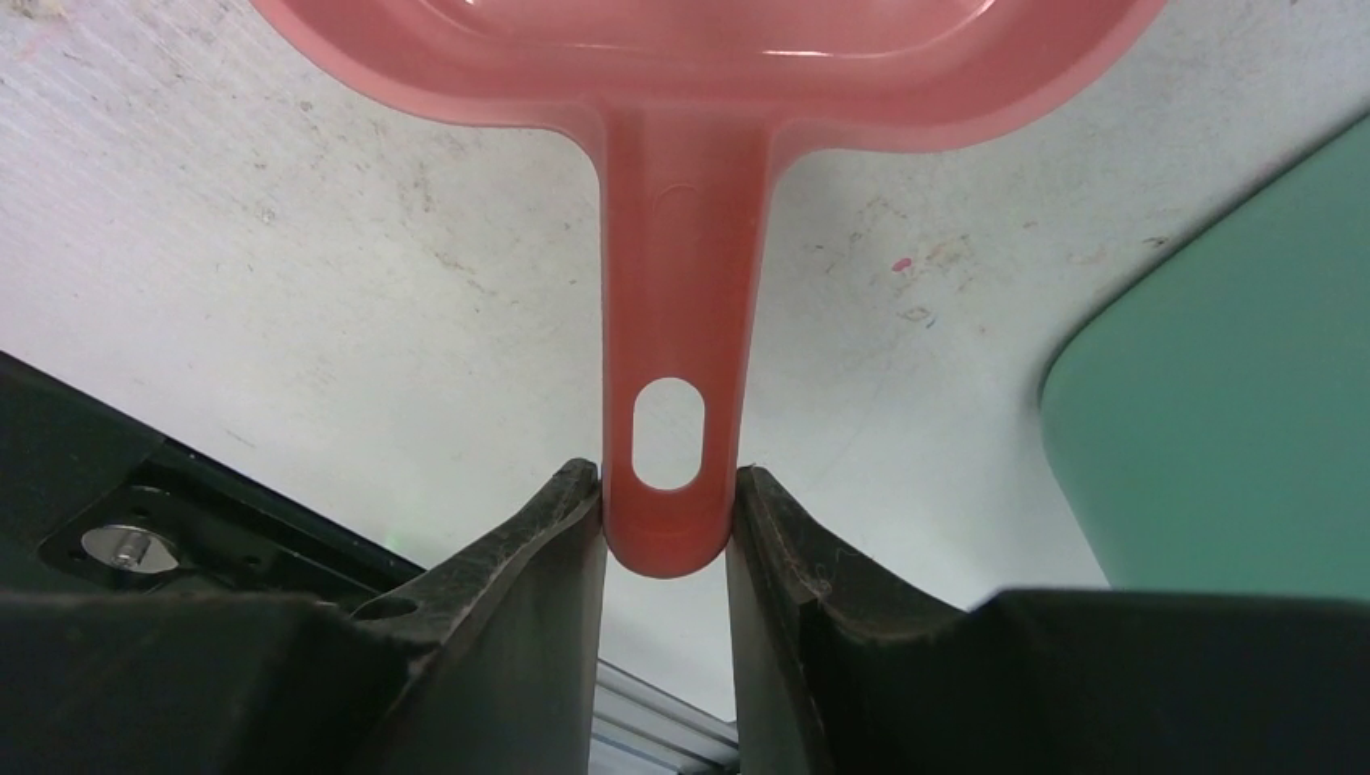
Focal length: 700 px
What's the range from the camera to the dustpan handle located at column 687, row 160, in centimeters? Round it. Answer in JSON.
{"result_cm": 11}
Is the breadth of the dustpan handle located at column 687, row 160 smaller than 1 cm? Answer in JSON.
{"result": false}
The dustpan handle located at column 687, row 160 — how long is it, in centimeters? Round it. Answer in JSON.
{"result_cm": 8}
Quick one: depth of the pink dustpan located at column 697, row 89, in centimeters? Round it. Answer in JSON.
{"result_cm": 11}
